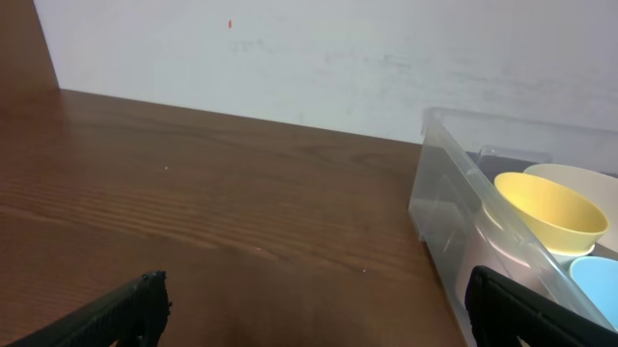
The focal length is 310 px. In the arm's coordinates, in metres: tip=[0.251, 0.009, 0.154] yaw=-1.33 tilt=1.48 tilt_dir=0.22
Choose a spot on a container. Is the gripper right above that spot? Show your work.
Container: at (479, 146)
Going straight down, the gripper lands: below the image
Offset right in the image: about 0.220 m
Offset up in the image: about 0.282 m
Image right, in the arm's axes = (cos(yaw), sin(yaw)) = (cos(-1.33), sin(-1.33)) = (0.238, -0.971)
Image up, in the arm's axes = (-sin(yaw), cos(yaw)) = (0.971, 0.238)
Move = offset right * image right + offset up * image up = 0.220 * (0.238, -0.971) + 0.282 * (0.971, 0.238) = (0.326, -0.147) m
Goal = tip + move = (0.251, 0.009) + (0.326, -0.147) = (0.577, -0.138) m
Length of the move = sqrt(0.326^2 + (-0.147)^2) = 0.358 m
Lined up (within 0.02 m)? 0.358 >= 0.02, so no
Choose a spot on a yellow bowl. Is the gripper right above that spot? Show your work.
Yellow bowl: at (567, 216)
Going straight down, the gripper lands: below the image
Offset right in the image: about 0.205 m
Offset up in the image: about 0.122 m
Image right, in the arm's axes = (cos(yaw), sin(yaw)) = (cos(-1.33), sin(-1.33)) = (0.238, -0.971)
Image up, in the arm's axes = (-sin(yaw), cos(yaw)) = (0.971, 0.238)
Move = offset right * image right + offset up * image up = 0.205 * (0.238, -0.971) + 0.122 * (0.971, 0.238) = (0.167, -0.170) m
Goal = tip + move = (0.251, 0.009) + (0.167, -0.170) = (0.418, -0.161) m
Length of the move = sqrt(0.167^2 + (-0.170)^2) = 0.238 m
Lined up (within 0.02 m)? 0.238 >= 0.02, so no
